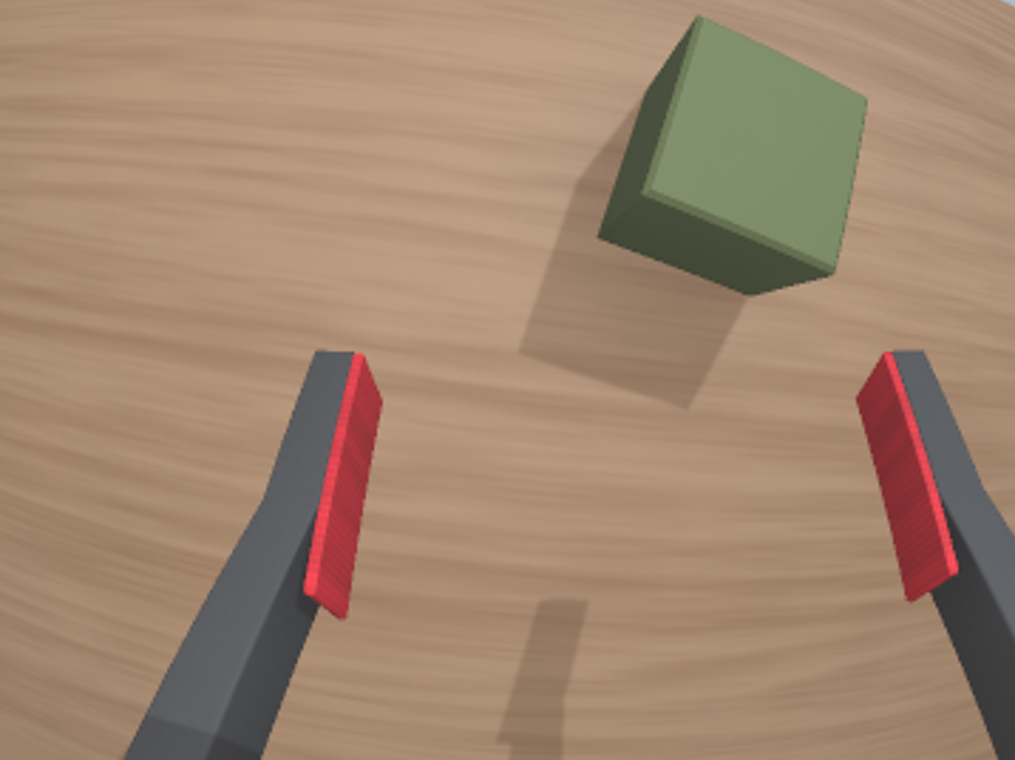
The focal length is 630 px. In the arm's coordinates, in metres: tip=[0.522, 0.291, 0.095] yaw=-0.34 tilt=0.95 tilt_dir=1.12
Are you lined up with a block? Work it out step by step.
Block: pixel (738, 165)
Spot straight below the gripper: (554, 373)
Error right in the image ≈ 0.036 m
Error up in the image ≈ 0.048 m
Image right, in the arm's axes = (cos(yaw), sin(yaw)) = (cos(-0.34), sin(-0.34)) = (0.943, -0.333)
Image up, in the arm's axes = (-sin(yaw), cos(yaw)) = (0.333, 0.943)
Move = error right * image right + error up * image up = 0.036 * (0.943, -0.333) + 0.048 * (0.333, 0.943) = (0.050, 0.033) m
New position = tip + move = (0.522, 0.291) + (0.050, 0.033) = (0.572, 0.324) m
Length of the move = sqrt(0.050^2 + 0.033^2) = 0.060 m
Lined up (within 0.02 m)? 0.060 >= 0.02, so no
